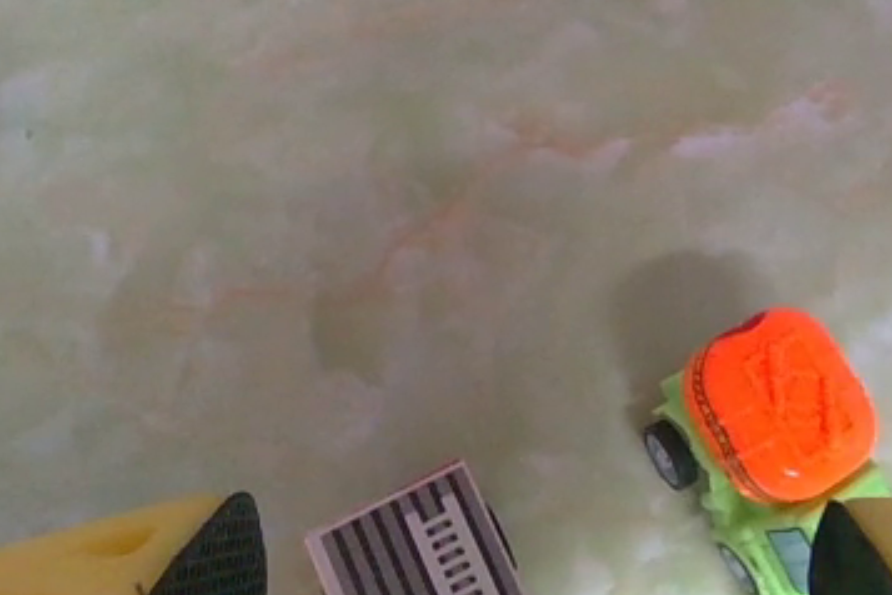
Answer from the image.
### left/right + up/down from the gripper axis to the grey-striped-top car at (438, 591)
Left: 15 mm / down: 49 mm

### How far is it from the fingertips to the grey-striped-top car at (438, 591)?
Around 57 mm

